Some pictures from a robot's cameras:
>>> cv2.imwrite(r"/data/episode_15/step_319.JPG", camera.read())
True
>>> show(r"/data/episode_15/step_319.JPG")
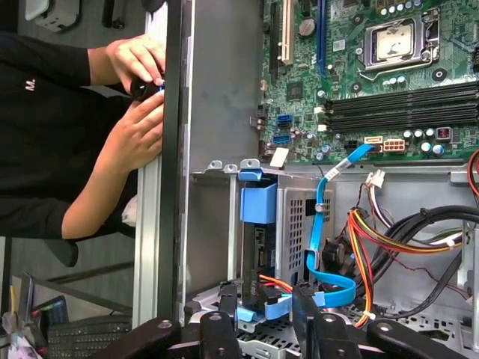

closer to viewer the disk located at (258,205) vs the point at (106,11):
disk located at (258,205)
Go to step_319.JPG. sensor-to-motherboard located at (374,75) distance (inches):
12.4
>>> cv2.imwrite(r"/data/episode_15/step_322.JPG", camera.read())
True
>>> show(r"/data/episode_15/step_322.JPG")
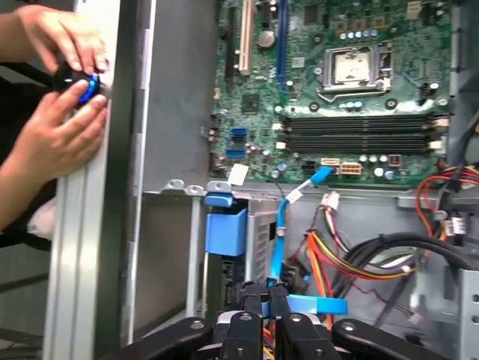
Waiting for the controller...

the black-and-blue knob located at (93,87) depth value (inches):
16.5
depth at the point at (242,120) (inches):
13.8
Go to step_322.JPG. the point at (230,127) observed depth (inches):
14.0
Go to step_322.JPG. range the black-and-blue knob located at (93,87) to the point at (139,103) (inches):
10.2
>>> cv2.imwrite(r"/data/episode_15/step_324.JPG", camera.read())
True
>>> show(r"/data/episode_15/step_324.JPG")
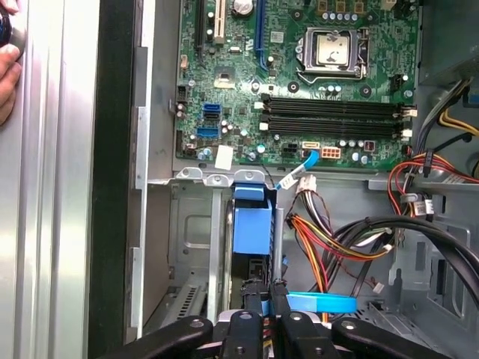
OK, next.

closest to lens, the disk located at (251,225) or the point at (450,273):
disk located at (251,225)
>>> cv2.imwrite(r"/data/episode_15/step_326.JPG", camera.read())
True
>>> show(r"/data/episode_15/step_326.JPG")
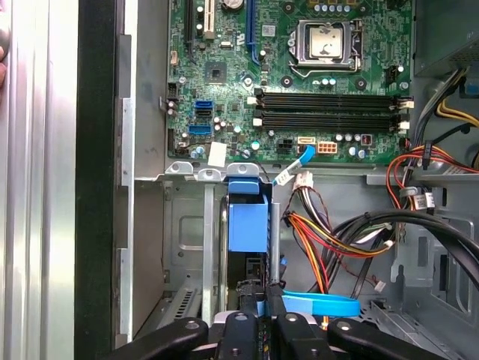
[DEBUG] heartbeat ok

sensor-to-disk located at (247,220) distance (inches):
6.4
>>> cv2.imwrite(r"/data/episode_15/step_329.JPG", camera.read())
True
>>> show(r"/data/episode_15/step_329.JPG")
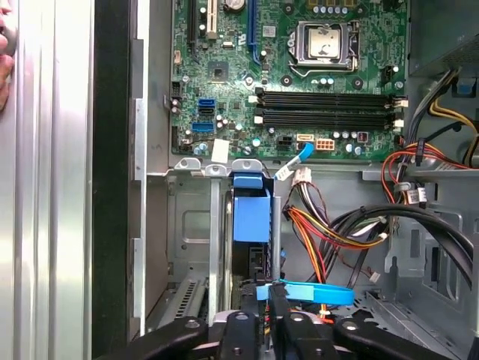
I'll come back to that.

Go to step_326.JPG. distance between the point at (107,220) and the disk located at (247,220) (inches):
2.8
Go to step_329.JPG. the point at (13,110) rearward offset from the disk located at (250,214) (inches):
6.1
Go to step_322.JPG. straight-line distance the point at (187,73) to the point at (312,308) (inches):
10.1
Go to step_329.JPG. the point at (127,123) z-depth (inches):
6.2
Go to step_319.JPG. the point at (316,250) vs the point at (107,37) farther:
point at (107,37)
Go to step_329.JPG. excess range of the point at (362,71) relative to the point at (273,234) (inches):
5.0
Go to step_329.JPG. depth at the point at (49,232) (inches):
13.1
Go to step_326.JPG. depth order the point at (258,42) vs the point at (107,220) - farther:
point at (258,42)
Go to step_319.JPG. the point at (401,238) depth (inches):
10.2
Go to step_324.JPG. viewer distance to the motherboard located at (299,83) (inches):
12.3
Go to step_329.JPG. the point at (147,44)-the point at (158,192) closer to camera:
point at (147,44)
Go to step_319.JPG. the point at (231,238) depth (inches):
9.6
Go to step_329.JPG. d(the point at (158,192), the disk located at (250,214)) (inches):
5.6
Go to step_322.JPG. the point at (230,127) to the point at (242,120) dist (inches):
0.7
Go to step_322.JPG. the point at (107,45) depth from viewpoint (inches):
17.5
